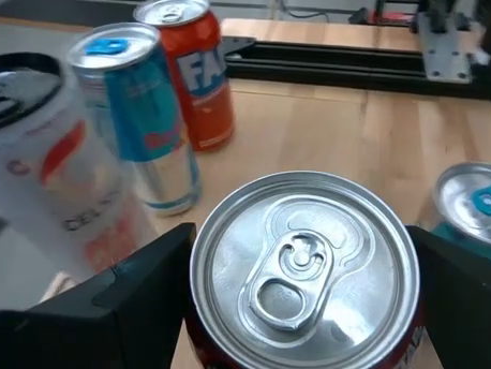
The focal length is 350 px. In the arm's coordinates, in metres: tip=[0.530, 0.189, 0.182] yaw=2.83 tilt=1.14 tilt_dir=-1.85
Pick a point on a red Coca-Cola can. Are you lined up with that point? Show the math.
Red Coca-Cola can: pixel (306, 271)
Spot straight below the gripper: (300, 239)
Gap right in the picture ≈ 0.001 m
Gap up in the picture ≈ -0.022 m
Picture right, in the arm's axes = (cos(yaw), sin(yaw)) = (cos(2.83), sin(2.83)) = (-0.952, 0.307)
Picture up, in the arm's axes = (-sin(yaw), cos(yaw)) = (-0.307, -0.952)
Move = gap right × picture right + gap up × picture up = 0.001 × (-0.952, 0.307) + (-0.022) × (-0.307, -0.952) = (0.006, 0.021) m
Target = tip + move = (0.530, 0.189) + (0.006, 0.021) = (0.536, 0.210) m
Distance to move = √(0.006² + 0.021²) = 0.022 m
Lined up (within 0.02 m)? 0.022 ≥ 0.02, so no
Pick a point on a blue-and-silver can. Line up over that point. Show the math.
Blue-and-silver can: pixel (116, 57)
Spot straight below the gripper: (300, 239)
Gap right in the picture ≈ -0.092 m
Gap up in the picture ≈ 0.116 m
Picture right, in the arm's axes = (cos(yaw), sin(yaw)) = (cos(2.83), sin(2.83)) = (-0.952, 0.307)
Picture up, in the arm's axes = (-sin(yaw), cos(yaw)) = (-0.307, -0.952)
Move = gap right × picture right + gap up × picture up = -0.092 × (-0.952, 0.307) + 0.116 × (-0.307, -0.952) = (0.052, -0.139) m
Target = tip + move = (0.530, 0.189) + (0.052, -0.139) = (0.582, 0.050) m
Distance to move = √(0.052² + (-0.139)²) = 0.148 m
Lined up before the move (within 0.02 m)? 0.148 ≥ 0.02, so no
